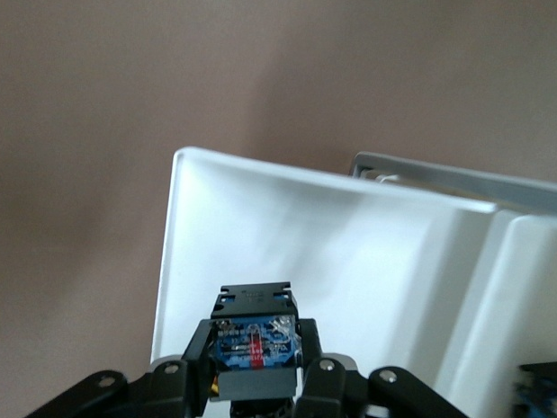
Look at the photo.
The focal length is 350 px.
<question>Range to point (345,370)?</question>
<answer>Point (345,370) sits about 0.119 m away.</answer>
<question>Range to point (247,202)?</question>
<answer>Point (247,202) sits about 0.217 m away.</answer>
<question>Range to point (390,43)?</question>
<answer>Point (390,43) sits about 0.352 m away.</answer>
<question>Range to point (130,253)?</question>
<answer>Point (130,253) sits about 0.360 m away.</answer>
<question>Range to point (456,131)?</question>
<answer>Point (456,131) sits about 0.387 m away.</answer>
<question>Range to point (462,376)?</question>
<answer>Point (462,376) sits about 0.271 m away.</answer>
